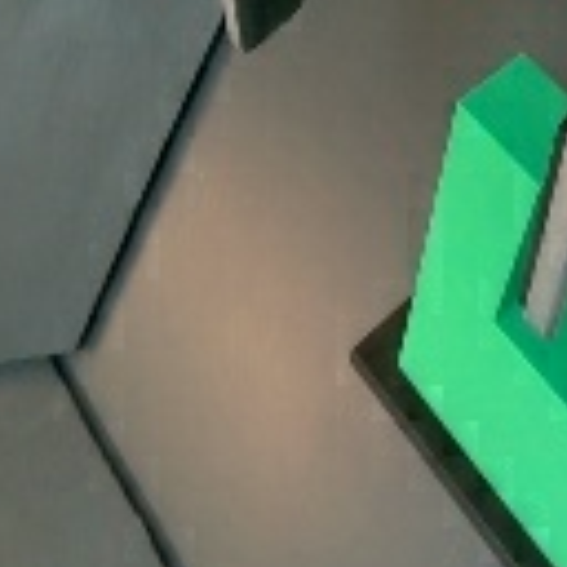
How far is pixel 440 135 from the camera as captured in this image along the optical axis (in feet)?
0.944

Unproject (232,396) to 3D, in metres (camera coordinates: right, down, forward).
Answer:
(-0.024, 0.042, 0.350)

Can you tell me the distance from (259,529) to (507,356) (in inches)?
6.70

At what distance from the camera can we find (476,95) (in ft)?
0.614

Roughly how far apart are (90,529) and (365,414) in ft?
0.537

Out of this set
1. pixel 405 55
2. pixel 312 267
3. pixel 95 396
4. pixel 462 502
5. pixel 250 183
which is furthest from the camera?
pixel 95 396

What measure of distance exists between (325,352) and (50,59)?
0.575ft

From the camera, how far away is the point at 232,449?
0.349 metres

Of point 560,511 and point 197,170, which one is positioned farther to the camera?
point 197,170

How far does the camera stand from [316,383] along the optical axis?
32.1 cm

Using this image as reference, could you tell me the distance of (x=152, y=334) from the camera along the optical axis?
0.383 m

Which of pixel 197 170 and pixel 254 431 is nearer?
pixel 254 431

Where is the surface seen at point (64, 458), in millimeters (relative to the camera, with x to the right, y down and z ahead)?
(-119, 72, 395)

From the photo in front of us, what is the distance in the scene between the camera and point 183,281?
1.215 ft

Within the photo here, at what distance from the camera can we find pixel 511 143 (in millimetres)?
179

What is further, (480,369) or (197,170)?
(197,170)

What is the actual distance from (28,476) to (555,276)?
0.339m

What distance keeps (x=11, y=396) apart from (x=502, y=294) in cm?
31.0

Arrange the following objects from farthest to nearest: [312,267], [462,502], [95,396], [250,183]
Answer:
[95,396]
[250,183]
[312,267]
[462,502]

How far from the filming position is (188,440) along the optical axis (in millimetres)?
367

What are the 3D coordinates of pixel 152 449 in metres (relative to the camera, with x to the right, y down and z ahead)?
(-0.069, 0.067, 0.381)

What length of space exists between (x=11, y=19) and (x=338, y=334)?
19.7 centimetres

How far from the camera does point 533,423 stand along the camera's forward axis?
0.209 meters
